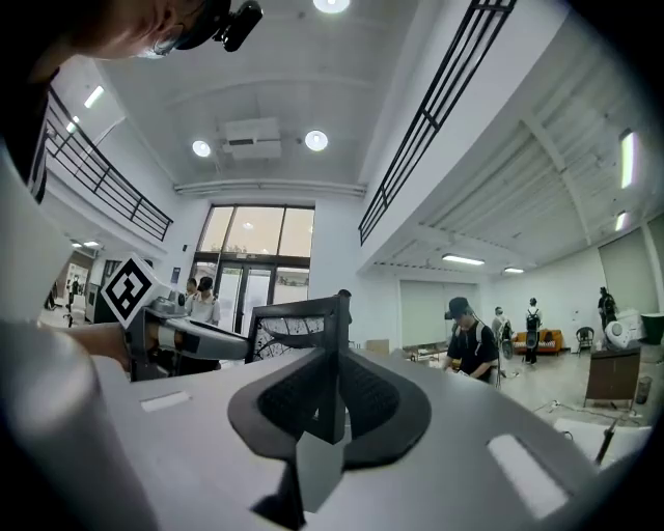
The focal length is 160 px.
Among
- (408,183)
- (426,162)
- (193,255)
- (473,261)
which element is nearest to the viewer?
(426,162)

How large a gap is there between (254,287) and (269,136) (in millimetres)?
3936

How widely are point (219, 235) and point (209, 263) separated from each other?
0.900 meters

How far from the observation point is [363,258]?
11.221 ft

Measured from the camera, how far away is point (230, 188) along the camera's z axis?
3.890 m

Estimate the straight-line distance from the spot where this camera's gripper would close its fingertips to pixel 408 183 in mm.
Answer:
2171

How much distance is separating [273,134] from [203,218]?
320.9 centimetres

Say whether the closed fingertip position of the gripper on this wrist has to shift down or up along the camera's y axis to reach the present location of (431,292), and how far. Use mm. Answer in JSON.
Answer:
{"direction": "down", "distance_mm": 662}

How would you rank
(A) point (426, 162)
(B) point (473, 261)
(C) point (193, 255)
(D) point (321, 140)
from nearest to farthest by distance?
(A) point (426, 162) < (B) point (473, 261) < (D) point (321, 140) < (C) point (193, 255)

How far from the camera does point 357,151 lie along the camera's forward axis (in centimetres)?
354.9

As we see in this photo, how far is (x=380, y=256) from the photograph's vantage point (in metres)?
2.946

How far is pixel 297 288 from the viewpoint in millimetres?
3985

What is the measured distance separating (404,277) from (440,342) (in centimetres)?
226.7

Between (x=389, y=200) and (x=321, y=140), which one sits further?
(x=321, y=140)

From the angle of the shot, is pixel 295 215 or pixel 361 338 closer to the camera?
pixel 361 338

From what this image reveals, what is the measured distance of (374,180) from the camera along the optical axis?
11.925 ft

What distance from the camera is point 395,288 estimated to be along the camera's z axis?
13.078 feet

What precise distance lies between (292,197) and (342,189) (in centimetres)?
151.7

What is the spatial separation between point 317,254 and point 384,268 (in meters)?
1.835

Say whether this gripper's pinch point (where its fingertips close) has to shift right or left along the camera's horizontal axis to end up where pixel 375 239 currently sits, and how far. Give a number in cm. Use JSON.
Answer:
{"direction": "right", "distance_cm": 84.0}

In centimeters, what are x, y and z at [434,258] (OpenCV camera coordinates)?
(255.9, -24.9, 340.9)

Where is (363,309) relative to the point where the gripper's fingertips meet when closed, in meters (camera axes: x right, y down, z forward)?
(0.843, 0.953, 3.631)

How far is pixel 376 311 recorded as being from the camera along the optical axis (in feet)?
12.290

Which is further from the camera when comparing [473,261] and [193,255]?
[193,255]

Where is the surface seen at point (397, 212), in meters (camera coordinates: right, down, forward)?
(0.926, -0.773, 1.954)

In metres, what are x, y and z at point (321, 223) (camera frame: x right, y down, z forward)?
(-0.247, -1.300, 4.356)

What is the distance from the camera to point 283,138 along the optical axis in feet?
10.694
